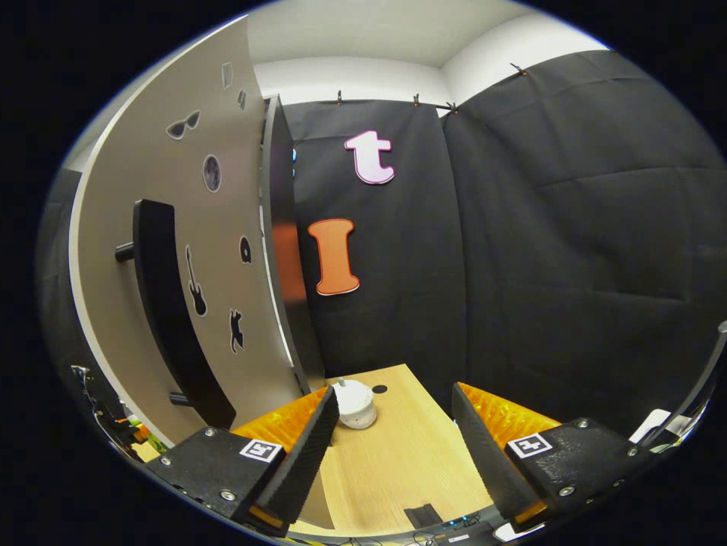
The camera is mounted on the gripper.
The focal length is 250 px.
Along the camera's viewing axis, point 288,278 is 51.5 cm out.
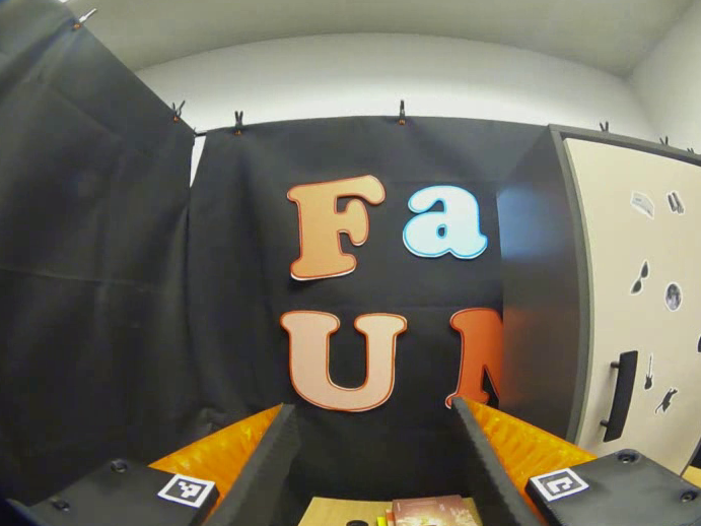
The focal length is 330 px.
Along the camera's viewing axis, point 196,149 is 97.1 cm out.
